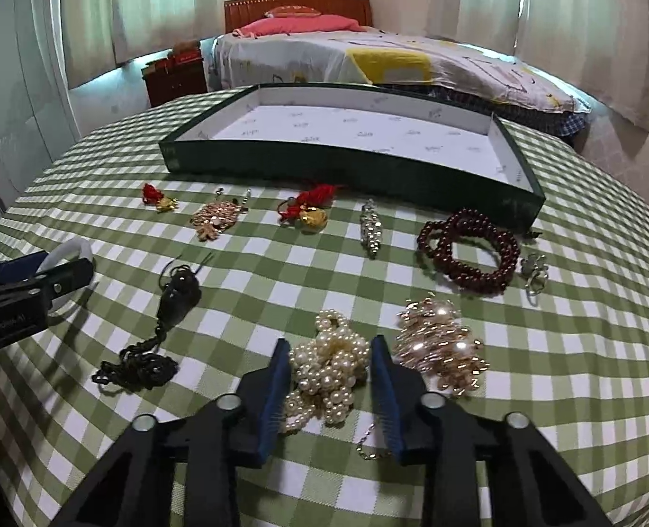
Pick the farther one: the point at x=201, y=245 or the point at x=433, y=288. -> The point at x=201, y=245
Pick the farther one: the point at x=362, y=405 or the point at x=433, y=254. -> The point at x=433, y=254
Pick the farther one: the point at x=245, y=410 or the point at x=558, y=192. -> The point at x=558, y=192
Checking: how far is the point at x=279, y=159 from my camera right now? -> 208 mm
